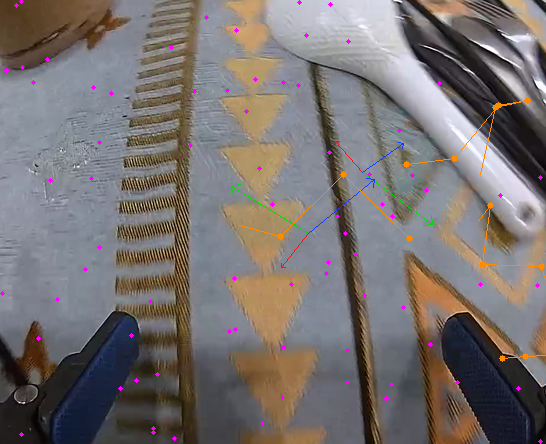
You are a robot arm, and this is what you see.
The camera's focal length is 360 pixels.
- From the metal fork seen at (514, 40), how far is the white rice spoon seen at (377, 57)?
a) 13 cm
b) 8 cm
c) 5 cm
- b)
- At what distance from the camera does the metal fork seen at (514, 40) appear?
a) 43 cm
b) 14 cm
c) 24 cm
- b)
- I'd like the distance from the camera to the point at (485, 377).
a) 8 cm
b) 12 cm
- a)
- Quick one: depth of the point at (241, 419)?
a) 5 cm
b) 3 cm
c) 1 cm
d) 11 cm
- d)
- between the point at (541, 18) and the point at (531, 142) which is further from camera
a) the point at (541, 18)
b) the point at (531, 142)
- a)
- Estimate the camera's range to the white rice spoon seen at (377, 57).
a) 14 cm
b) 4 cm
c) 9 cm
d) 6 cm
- a)
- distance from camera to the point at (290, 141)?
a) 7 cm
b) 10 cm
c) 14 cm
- c)
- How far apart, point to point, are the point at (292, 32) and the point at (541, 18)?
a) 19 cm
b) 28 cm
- a)
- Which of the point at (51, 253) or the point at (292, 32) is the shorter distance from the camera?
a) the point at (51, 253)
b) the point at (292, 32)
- a)
